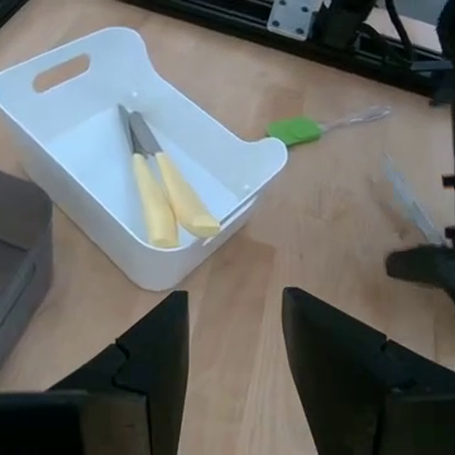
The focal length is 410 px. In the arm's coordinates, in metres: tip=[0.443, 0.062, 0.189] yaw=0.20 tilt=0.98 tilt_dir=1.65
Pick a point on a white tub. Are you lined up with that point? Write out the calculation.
White tub: pixel (109, 152)
Going straight down, the gripper lands at: (161, 429)
Gap right in the image ≈ -0.060 m
Gap up in the image ≈ 0.224 m
Image right, in the arm's axes = (cos(yaw), sin(yaw)) = (cos(0.20), sin(0.20)) = (0.980, 0.199)
Image up, in the arm's axes = (-sin(yaw), cos(yaw)) = (-0.199, 0.980)
Move = gap right · image right + gap up · image up = -0.060 · (0.980, 0.199) + 0.224 · (-0.199, 0.980) = (-0.103, 0.208) m
New position = tip + move = (0.443, 0.062) + (-0.103, 0.208) = (0.340, 0.270) m
Distance to move = √((-0.103)² + 0.208²) = 0.232 m
Lined up (within 0.02 m)? 0.232 ≥ 0.02, so no
